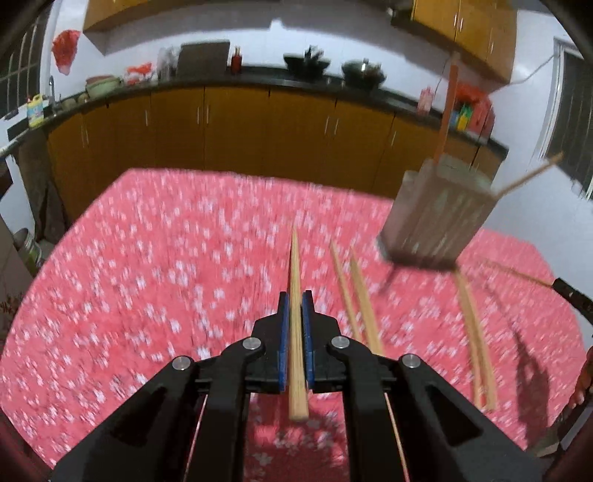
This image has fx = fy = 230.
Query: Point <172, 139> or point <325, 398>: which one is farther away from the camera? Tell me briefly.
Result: Point <172, 139> is more distant.
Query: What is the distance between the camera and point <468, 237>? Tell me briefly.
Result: That's 25.6 centimetres.
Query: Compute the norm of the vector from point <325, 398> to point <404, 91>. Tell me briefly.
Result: My estimate is 213.6 centimetres.
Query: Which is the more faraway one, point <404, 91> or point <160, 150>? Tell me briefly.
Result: Point <404, 91> sits farther back.
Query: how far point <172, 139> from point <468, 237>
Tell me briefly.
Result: It's about 153.7 centimetres.
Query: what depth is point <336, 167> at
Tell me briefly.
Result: About 140.3 centimetres from the camera.
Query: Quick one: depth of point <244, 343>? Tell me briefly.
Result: Around 7.3 centimetres.
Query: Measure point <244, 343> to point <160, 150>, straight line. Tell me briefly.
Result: I'd say 159.1 centimetres.
